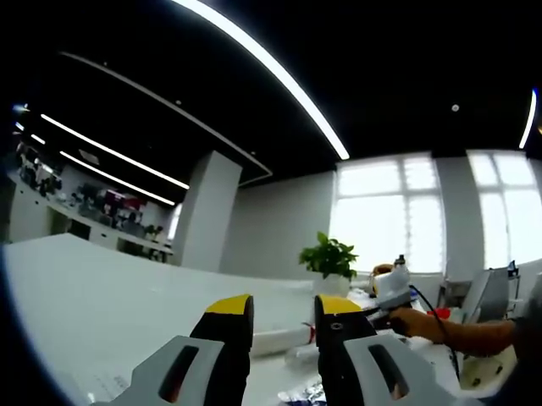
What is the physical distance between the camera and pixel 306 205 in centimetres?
284.9

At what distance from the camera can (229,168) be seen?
10.316ft

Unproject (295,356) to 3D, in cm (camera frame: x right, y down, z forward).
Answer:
(2.1, 19.0, 18.2)

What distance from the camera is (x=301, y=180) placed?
122.19 inches

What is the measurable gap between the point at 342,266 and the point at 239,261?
261.9 cm

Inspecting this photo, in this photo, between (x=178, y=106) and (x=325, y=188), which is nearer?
(x=178, y=106)

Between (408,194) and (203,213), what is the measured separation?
3.08 meters

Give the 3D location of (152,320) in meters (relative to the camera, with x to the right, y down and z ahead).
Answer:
(-0.208, 0.176, 0.197)

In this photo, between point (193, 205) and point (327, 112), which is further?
point (193, 205)

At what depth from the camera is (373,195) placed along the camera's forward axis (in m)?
2.28

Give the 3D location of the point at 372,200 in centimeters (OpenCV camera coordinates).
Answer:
(130.0, -18.1, 227.6)

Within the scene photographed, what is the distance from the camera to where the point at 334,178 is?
2736mm

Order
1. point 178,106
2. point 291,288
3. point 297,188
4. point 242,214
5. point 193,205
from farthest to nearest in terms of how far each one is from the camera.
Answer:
1. point 242,214
2. point 297,188
3. point 193,205
4. point 178,106
5. point 291,288

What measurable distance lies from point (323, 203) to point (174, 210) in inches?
143.41

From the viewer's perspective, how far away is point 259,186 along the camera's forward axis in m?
3.67

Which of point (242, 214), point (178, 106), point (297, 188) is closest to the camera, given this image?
point (178, 106)

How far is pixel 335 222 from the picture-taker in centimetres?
248.9

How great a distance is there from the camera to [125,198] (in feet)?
9.96

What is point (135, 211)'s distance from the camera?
10.601ft

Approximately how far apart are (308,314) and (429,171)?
2.64 meters

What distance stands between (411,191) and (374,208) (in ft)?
1.99

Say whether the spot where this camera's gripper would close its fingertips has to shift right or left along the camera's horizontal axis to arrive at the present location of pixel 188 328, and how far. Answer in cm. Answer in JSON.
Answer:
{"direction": "left", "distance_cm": 15.0}

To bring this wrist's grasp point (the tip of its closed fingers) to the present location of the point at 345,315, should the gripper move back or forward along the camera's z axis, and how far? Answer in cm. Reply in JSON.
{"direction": "back", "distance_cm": 4.7}

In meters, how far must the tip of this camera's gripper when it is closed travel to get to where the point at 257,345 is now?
0.16

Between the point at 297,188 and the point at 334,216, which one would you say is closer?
the point at 334,216

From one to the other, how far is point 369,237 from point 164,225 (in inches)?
171.91

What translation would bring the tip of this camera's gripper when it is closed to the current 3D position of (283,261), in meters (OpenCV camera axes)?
(0.064, 0.711, 2.608)
